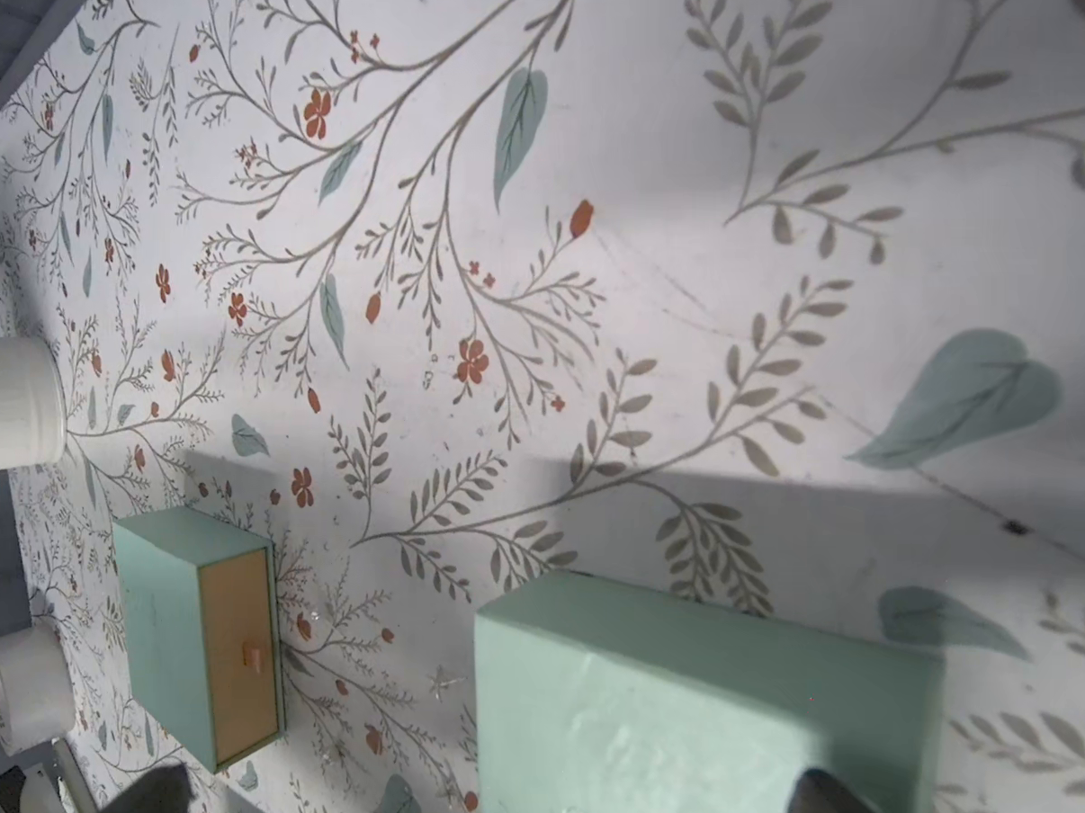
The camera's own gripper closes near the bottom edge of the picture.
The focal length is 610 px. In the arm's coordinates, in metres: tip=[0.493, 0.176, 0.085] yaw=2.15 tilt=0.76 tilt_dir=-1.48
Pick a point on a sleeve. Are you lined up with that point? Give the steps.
Sleeve: pixel (683, 773)
Going straight down, the gripper lands at: (617, 703)
Offset right in the image ≈ 0.015 m
Offset up in the image ≈ -0.008 m
Image right, in the arm's axes = (cos(yaw), sin(yaw)) = (cos(2.15), sin(2.15)) = (-0.547, 0.837)
Image up, in the arm's axes = (-sin(yaw), cos(yaw)) = (-0.837, -0.547)
Move = offset right × image right + offset up × image up = 0.015 × (-0.547, 0.837) + (-0.008) × (-0.837, -0.547) = (-0.002, 0.017) m
Target = tip + move = (0.493, 0.176) + (-0.002, 0.017) = (0.491, 0.193) m
Distance to move = √((-0.002)² + 0.017²) = 0.017 m
Lined up (within 0.02 m)? 0.017 < 0.02, so yes
